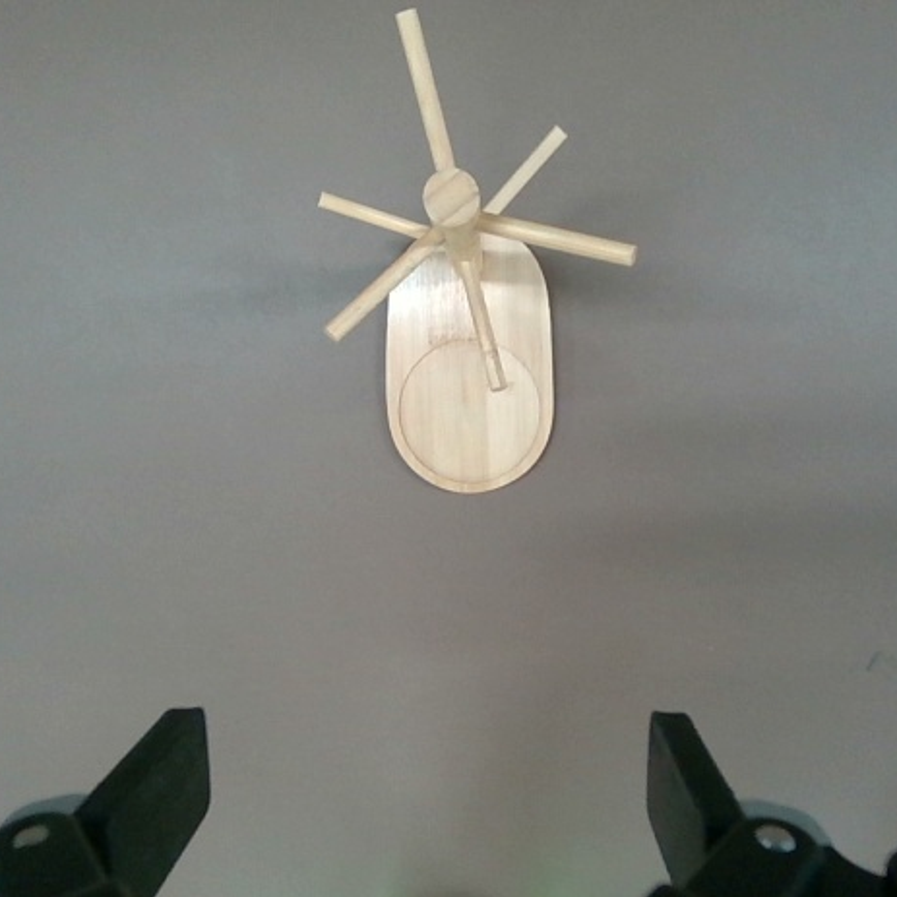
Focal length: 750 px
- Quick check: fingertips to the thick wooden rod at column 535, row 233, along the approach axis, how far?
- roughly 238 mm
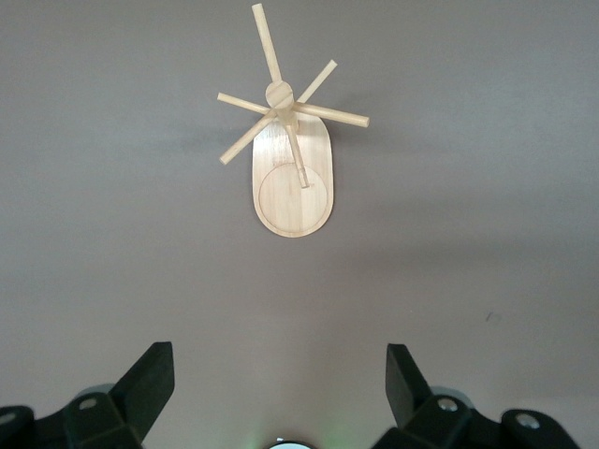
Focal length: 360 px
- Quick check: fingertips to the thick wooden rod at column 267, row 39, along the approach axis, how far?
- roughly 217 mm
